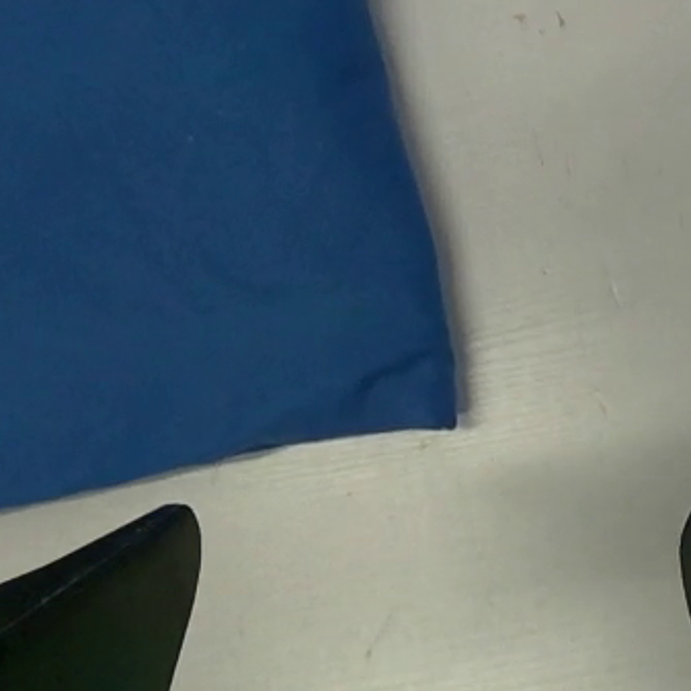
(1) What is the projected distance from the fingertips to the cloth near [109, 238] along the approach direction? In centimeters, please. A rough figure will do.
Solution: 19
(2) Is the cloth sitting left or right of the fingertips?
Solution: left
